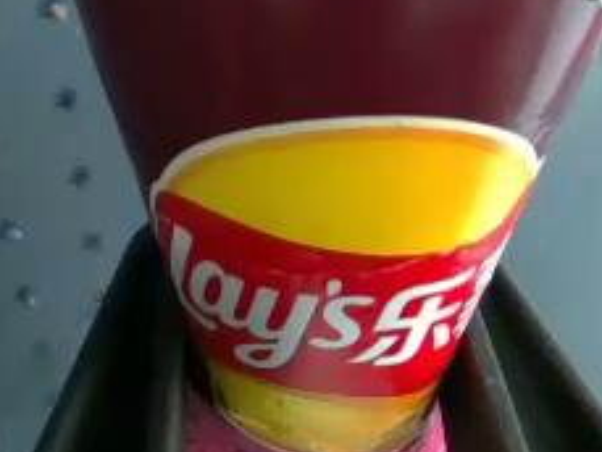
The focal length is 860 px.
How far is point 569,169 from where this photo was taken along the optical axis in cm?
40.6

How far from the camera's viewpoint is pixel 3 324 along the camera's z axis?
0.233 metres

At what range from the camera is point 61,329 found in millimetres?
253

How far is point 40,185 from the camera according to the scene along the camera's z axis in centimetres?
22.0
